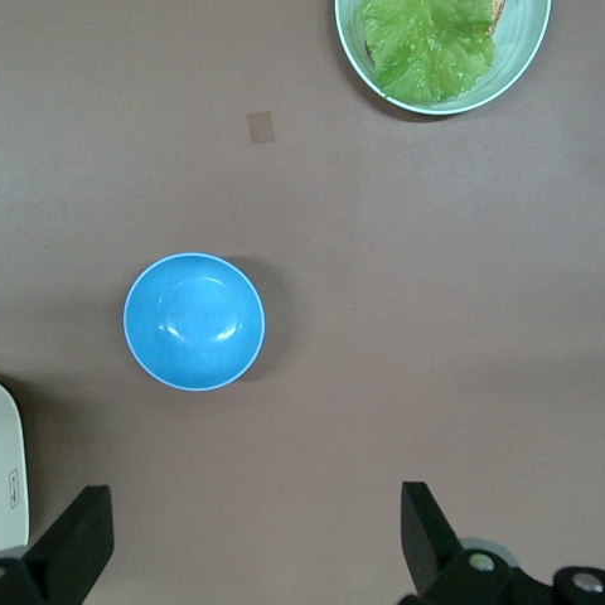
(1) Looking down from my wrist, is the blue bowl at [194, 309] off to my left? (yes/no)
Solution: yes
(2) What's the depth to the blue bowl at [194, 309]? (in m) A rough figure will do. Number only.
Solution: 0.51
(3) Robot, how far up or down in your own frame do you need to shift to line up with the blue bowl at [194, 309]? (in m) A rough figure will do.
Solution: up by 0.03
